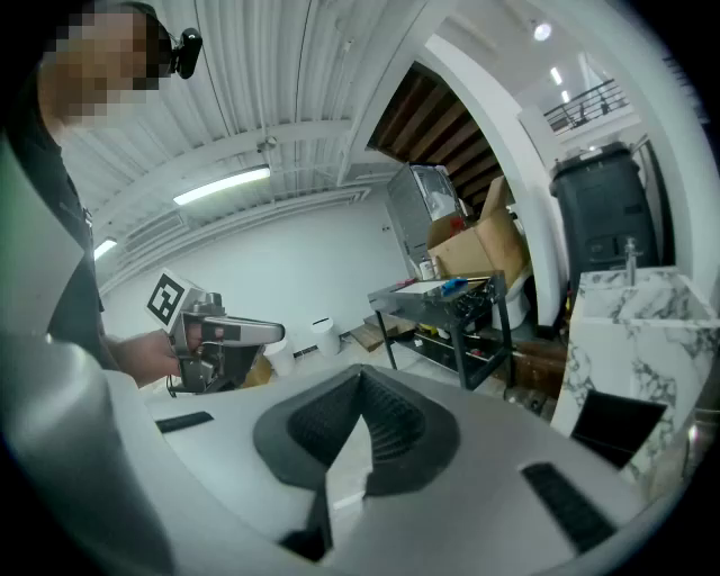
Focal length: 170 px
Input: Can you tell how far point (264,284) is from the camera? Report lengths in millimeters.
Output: Point (264,284) sits about 2722 mm away.
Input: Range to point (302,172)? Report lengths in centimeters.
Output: That's 232.1 cm.
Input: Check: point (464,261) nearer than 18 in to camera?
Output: nope
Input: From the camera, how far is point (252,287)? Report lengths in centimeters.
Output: Roughly 265.1 cm from the viewpoint.
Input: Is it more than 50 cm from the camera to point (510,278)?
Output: yep
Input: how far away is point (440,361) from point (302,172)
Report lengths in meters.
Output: Straight line: 3.006 m.
